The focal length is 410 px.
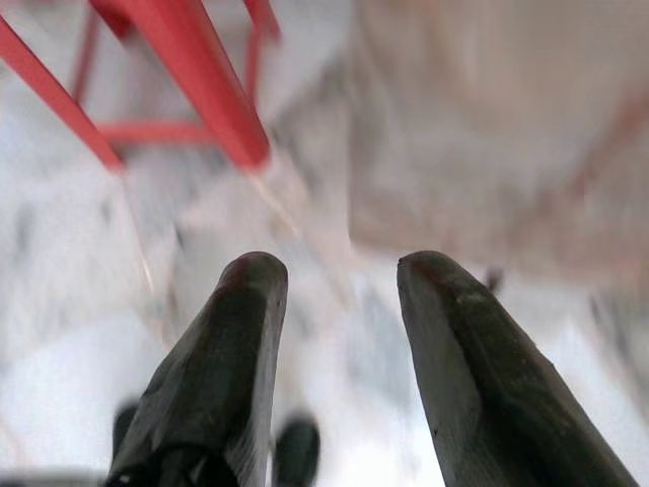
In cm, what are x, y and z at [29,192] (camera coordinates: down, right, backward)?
(-9.5, -58.6, -81.2)

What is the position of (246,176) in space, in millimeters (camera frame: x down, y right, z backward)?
(-122, -147, -786)

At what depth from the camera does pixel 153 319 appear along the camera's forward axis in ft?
2.376

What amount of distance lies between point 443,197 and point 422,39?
26.82 inches

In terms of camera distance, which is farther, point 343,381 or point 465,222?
point 343,381

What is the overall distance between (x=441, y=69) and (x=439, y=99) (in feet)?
0.227

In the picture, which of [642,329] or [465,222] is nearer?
[465,222]

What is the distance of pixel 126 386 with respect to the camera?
69.8cm

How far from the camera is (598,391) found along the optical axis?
25.66 inches

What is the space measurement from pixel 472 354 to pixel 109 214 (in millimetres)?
845

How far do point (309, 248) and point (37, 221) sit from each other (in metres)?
0.538

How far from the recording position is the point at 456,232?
36.9 cm

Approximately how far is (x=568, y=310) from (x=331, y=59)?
2.171 ft

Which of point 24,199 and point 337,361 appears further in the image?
point 24,199

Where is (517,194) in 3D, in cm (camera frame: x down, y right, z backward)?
(-3.1, 13.3, -27.9)

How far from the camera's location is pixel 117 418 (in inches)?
26.62

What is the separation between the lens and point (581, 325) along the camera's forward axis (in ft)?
2.224

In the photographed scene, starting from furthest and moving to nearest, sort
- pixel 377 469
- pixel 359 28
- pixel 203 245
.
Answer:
pixel 359 28, pixel 203 245, pixel 377 469

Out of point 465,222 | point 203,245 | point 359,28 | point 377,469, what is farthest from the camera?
point 359,28

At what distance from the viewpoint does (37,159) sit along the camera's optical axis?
83.2 cm

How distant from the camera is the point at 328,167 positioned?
0.785m

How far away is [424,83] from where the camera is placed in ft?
2.724

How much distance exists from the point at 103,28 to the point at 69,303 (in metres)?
0.607
